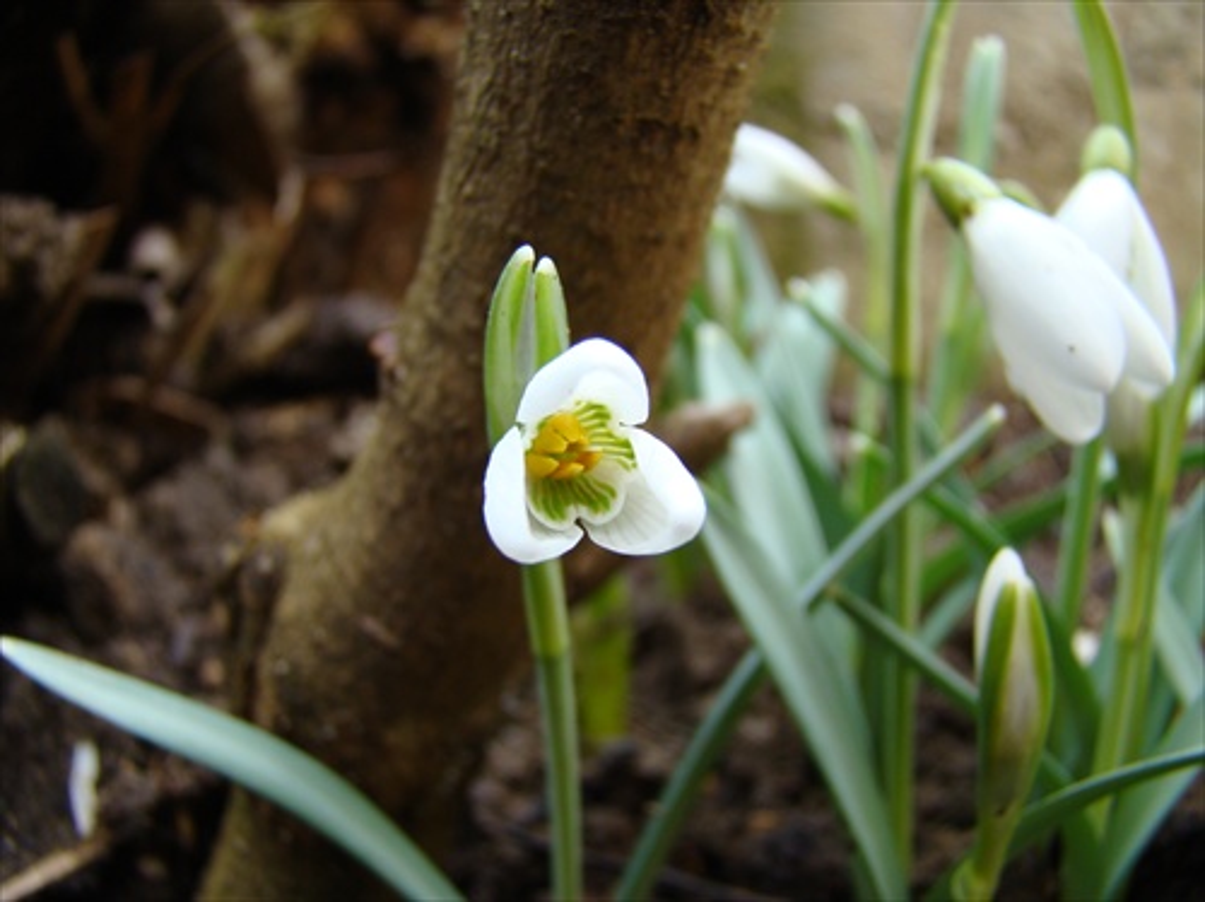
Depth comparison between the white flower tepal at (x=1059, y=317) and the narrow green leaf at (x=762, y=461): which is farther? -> The narrow green leaf.
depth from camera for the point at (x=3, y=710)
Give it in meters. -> Around 0.238 metres.
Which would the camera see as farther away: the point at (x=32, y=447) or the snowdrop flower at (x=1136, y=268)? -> The point at (x=32, y=447).
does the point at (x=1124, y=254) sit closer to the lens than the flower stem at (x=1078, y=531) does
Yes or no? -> Yes.
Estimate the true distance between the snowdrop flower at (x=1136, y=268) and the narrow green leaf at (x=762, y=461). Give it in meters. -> Around 0.085 metres.
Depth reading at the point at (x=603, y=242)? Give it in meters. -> Around 0.197 metres.
